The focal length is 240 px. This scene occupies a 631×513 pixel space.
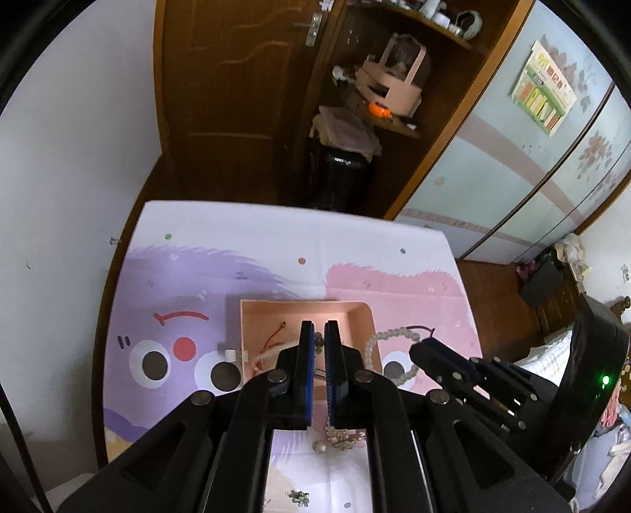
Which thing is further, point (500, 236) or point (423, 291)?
point (500, 236)

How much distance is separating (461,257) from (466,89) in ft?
4.127

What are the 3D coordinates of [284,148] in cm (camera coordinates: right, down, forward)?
(-18.4, -74.0, 138.0)

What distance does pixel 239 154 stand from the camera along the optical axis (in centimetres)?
136.4

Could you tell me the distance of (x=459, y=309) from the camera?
17.10 inches

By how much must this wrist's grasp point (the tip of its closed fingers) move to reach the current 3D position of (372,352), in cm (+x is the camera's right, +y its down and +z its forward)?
(8.0, 8.0, 17.9)

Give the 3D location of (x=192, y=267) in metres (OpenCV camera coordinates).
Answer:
(-0.185, 0.000, 0.338)

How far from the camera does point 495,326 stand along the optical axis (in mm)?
1348

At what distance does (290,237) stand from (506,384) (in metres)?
0.369

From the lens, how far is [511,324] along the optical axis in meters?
1.411

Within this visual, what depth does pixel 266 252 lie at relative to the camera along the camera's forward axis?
0.384m

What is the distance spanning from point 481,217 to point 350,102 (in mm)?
940

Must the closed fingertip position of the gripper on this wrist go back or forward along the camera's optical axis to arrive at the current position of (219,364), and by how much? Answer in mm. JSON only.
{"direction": "forward", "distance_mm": 154}

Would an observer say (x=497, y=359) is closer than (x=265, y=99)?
Yes

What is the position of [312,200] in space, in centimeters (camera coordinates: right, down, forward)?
(-1.0, -36.5, 128.0)

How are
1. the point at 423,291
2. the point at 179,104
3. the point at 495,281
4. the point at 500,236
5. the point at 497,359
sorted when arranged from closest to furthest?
the point at 497,359, the point at 423,291, the point at 179,104, the point at 500,236, the point at 495,281

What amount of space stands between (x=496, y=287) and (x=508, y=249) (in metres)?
0.322

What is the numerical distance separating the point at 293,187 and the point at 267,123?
459mm

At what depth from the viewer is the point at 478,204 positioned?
99.8cm

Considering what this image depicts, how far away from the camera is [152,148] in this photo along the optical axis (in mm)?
1065

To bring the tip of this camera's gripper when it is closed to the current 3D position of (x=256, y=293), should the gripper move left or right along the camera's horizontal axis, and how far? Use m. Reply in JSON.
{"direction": "left", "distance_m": 0.083}

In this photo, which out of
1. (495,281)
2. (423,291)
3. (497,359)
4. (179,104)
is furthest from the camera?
(495,281)

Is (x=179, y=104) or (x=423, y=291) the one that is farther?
(x=179, y=104)

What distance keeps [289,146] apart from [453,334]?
1387mm

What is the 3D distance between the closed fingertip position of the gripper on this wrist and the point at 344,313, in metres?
0.240

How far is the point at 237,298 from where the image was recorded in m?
0.335

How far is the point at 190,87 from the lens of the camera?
908mm
